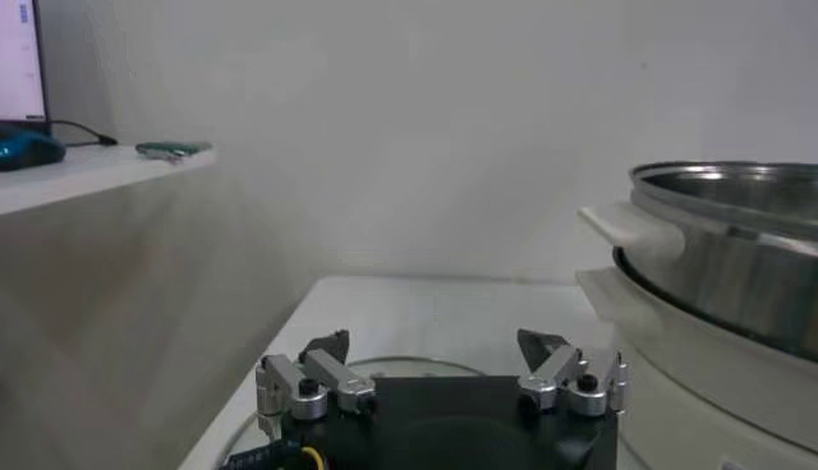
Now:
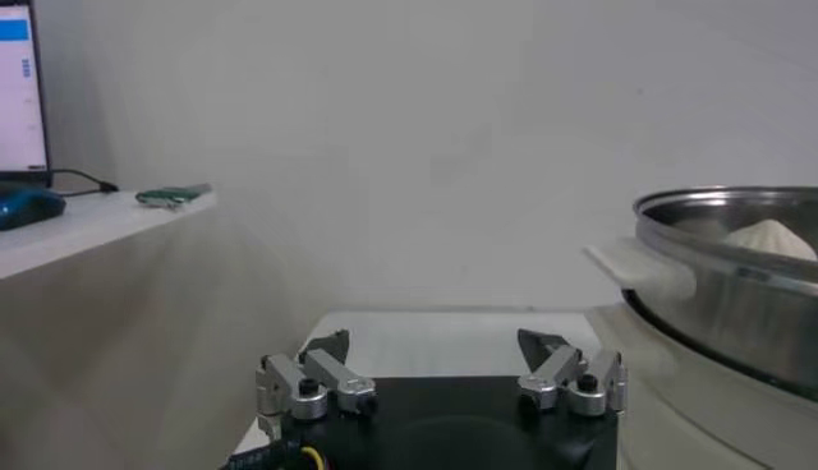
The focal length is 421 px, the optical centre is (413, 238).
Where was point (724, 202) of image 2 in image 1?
[721, 176]
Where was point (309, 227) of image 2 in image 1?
[309, 191]
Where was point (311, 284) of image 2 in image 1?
[308, 247]
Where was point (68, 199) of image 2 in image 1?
[67, 148]
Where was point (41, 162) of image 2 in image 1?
[39, 112]
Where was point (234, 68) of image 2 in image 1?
[237, 24]
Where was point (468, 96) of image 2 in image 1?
[473, 63]
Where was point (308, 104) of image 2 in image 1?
[311, 64]
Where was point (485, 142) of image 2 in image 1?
[487, 111]
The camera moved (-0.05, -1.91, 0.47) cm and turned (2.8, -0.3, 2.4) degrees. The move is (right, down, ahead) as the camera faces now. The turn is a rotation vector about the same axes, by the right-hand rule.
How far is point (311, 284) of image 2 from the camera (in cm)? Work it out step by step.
Same point in image 1: (308, 247)
Lens distortion: small
Corrected for the turn = (308, 247) rotated by (-2.8, 0.3, -2.4) degrees = (311, 272)
Shift in y = 272 - 284 = -12 px
Pixels from centre = 272 - 238 = 34 px
Depth = (focal length · move down - pixels from centre · move ahead) / shift = (421 · (-1.91) - 34 · 0.47) / (-12) = (-804.11 - 15.98) / (-12) = -820.09 / (-12) = 68.3 cm
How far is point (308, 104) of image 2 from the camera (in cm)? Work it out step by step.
Same point in image 1: (311, 64)
Lens distortion: small
Corrected for the turn = (311, 64) rotated by (-2.8, 0.3, -2.4) degrees = (309, 92)
Shift in y = 92 - 104 = -12 px
Pixels from centre = 92 - 238 = -146 px
Depth = (focal length · move down - pixels from centre · move ahead) / shift = (421 · (-1.91) - (-146) · 0.47) / (-12) = (-804.11 - (-68.62)) / (-12) = -735.49 / (-12) = 61.3 cm
